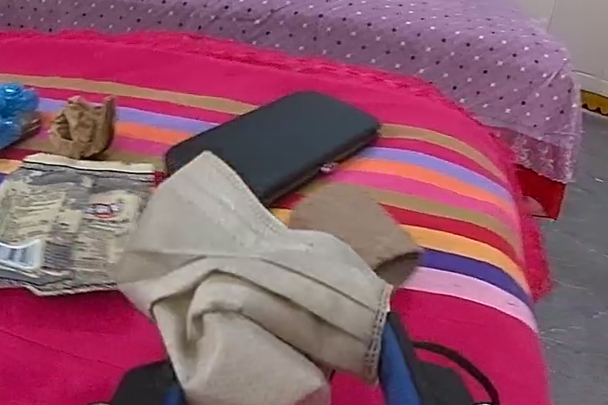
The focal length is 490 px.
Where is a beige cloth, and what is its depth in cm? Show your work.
Position in the image: (250, 304)
Edge pixels: (160, 332), (341, 241)
Size in pixels = √((341 - 160)² + (332 - 241)²) = 203 px
True size ≈ 4.9 cm
Distance = focal length · true size / size in pixels = 490 · 4.9 / 203 = 11.8 cm
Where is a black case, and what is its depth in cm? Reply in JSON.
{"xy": [281, 144], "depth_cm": 32.3}
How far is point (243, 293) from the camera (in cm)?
11.0
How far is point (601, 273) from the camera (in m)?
1.077
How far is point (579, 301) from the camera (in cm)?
98.5
